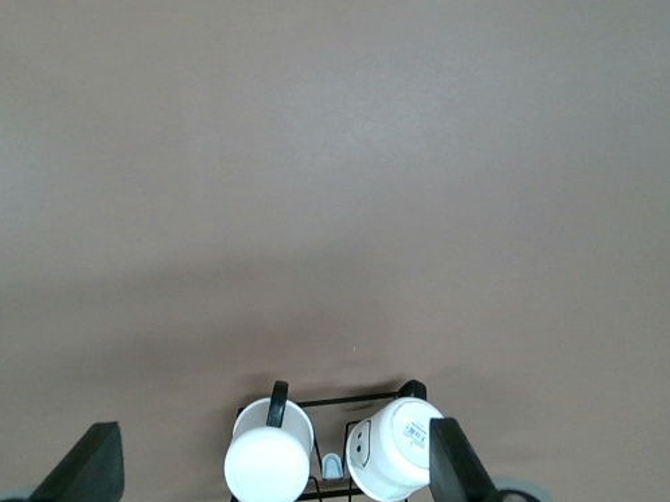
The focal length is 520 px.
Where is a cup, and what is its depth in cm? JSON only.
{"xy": [268, 462], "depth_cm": 51.6}
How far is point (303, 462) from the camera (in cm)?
52.0
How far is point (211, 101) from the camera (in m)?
0.62
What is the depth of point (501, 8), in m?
0.61
